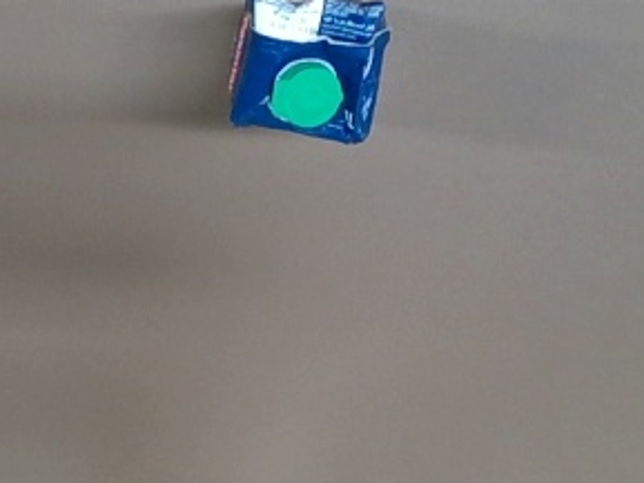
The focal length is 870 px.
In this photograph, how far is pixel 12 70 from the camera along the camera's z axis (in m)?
0.591

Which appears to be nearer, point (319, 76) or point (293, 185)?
point (319, 76)

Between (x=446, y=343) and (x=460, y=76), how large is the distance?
202 mm

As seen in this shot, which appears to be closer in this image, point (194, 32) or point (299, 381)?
point (194, 32)

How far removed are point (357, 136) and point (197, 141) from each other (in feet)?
0.673

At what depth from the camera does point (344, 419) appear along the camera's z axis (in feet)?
2.268

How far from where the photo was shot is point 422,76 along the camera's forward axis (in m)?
0.615

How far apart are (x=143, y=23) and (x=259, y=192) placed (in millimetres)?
147

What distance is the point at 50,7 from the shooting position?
58.0 cm

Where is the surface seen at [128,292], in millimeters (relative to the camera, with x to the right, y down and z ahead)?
(-148, 39, 647)

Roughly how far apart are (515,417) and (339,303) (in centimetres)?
16.6

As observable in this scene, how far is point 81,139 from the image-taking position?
0.609 meters

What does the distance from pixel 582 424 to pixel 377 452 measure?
15.8 centimetres

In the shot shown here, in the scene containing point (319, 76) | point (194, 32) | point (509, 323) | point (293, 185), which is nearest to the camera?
point (319, 76)

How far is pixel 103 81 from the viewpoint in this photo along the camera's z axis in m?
0.598

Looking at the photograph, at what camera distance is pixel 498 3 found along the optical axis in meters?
0.604

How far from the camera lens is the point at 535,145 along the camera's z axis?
0.637 m

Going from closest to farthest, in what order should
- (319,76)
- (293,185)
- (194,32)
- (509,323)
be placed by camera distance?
(319,76)
(194,32)
(293,185)
(509,323)

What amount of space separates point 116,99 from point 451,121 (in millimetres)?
239

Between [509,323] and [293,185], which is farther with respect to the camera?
[509,323]

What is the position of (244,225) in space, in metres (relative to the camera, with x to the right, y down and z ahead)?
(-0.059, -0.012, 0.638)

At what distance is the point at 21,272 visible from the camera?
25.03 inches

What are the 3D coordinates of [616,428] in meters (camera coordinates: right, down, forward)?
(0.223, 0.143, 0.709)
